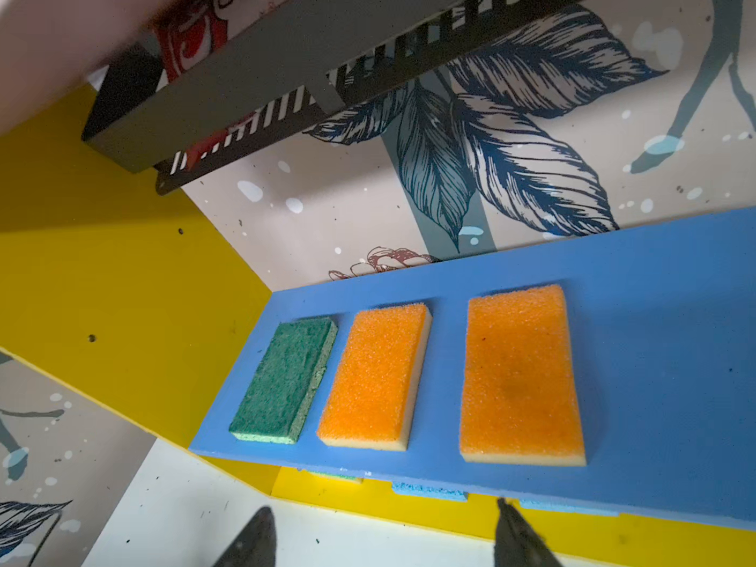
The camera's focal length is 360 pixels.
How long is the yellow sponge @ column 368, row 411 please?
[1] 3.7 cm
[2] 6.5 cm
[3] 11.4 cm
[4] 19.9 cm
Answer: [3] 11.4 cm
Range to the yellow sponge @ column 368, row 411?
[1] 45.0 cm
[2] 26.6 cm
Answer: [2] 26.6 cm
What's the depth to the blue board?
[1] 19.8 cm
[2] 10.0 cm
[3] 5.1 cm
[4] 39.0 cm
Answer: [1] 19.8 cm
